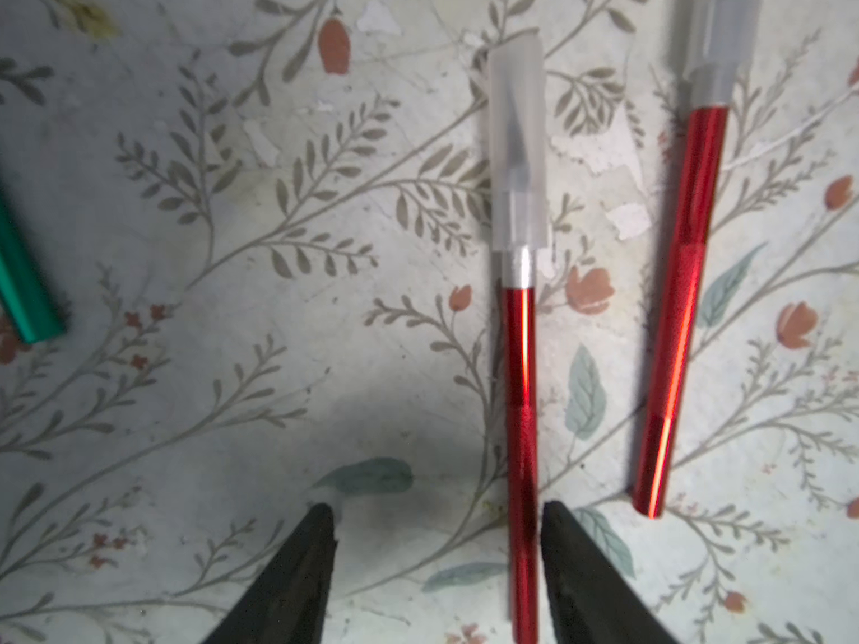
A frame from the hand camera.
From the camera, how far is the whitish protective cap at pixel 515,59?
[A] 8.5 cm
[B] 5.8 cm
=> [A]
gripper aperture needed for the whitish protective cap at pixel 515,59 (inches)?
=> 0.5 in
